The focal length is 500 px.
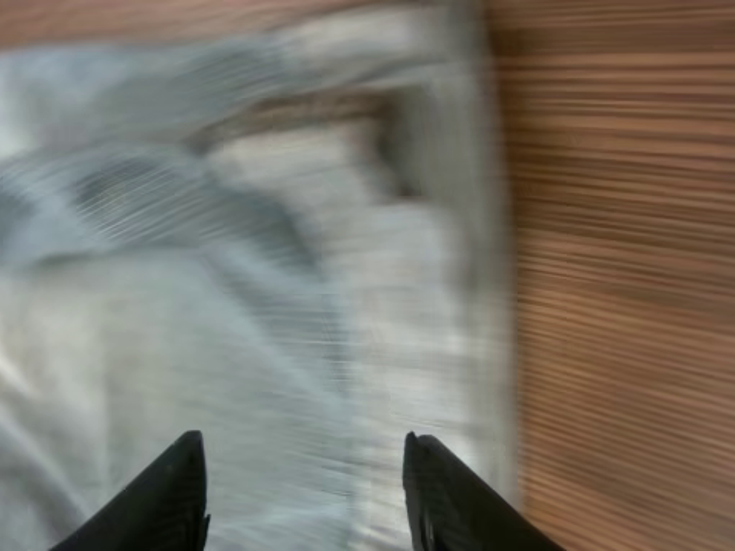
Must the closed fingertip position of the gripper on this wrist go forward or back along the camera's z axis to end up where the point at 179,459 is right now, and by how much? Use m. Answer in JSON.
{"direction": "back", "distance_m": 0.019}

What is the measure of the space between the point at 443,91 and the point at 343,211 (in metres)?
0.04

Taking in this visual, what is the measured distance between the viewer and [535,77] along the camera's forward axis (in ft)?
0.38

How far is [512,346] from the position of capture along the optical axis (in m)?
0.13

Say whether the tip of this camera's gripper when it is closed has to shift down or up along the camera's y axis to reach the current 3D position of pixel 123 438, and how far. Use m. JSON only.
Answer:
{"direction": "down", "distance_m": 0.039}

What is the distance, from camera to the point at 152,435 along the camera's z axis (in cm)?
20.5

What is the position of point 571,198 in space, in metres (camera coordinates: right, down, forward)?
(0.046, -0.018, 0.118)

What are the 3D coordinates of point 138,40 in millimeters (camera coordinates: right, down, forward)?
(-81, -83, 167)

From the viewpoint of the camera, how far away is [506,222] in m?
0.13

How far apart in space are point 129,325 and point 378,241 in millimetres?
122

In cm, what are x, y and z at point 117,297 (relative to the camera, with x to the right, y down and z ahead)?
(-10.7, 1.0, 20.2)

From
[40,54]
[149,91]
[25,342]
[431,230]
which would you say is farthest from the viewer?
[25,342]

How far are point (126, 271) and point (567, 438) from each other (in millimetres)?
169

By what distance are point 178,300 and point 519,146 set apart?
0.445 ft

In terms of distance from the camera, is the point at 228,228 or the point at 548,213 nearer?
the point at 548,213

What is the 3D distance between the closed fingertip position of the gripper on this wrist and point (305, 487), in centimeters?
9.3

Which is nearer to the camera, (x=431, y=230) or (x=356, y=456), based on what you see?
(x=431, y=230)

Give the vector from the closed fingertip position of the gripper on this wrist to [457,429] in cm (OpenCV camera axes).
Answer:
(3.6, 1.0, 5.3)

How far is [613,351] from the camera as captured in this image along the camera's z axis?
12.1 centimetres

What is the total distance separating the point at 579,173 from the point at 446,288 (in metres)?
0.05

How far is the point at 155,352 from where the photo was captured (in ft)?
0.65

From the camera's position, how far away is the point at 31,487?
24.8 centimetres

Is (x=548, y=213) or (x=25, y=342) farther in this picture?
(x=25, y=342)

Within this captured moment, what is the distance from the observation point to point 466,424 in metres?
0.15

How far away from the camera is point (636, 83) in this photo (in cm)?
10.8

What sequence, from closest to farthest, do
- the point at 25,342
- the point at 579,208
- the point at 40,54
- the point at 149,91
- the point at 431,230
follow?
1. the point at 579,208
2. the point at 431,230
3. the point at 149,91
4. the point at 40,54
5. the point at 25,342

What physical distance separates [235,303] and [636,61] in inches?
5.38
